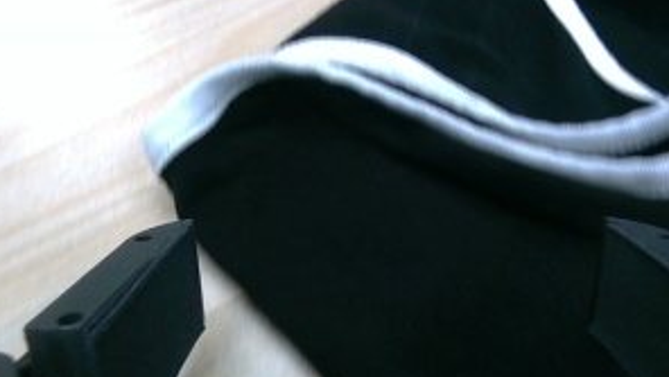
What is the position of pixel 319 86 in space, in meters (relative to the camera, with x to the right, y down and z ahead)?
(-0.004, -0.029, 0.139)

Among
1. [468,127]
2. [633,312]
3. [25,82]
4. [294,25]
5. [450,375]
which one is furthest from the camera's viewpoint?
[294,25]

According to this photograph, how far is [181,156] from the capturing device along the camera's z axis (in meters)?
0.132

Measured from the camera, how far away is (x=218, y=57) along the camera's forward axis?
0.163 m

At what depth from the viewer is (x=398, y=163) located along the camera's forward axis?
135mm

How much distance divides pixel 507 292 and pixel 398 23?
99 millimetres

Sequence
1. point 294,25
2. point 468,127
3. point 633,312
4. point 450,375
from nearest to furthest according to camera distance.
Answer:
point 633,312
point 450,375
point 468,127
point 294,25

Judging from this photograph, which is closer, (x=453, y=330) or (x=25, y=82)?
(x=453, y=330)

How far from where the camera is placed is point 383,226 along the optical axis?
0.125 m

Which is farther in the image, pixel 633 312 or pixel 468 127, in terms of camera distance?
pixel 468 127

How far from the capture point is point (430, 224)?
12.5 centimetres

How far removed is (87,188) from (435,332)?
0.098 meters

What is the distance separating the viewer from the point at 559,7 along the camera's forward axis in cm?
17.4

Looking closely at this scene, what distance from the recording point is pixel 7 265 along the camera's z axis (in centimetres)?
12.0

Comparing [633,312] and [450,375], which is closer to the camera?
[633,312]

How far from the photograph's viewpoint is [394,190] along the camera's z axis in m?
0.130

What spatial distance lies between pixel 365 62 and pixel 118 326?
0.331ft

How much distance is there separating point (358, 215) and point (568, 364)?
5.9cm

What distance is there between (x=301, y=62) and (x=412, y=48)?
42 millimetres

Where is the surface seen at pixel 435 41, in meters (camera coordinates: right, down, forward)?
(0.034, -0.049, 0.163)

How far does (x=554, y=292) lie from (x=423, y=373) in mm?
35

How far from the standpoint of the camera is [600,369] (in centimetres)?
9.2

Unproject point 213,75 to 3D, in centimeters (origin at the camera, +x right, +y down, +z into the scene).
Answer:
(-3.3, -3.1, 13.5)
